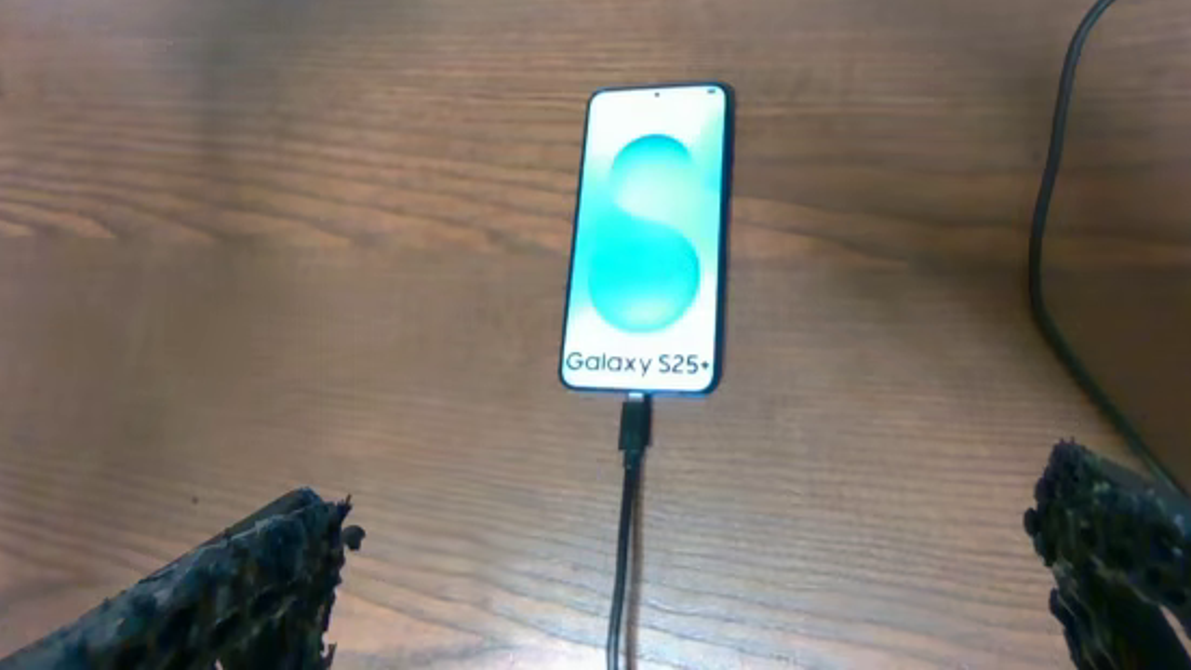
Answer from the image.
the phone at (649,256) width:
7.4 cm
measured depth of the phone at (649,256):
33.9 cm
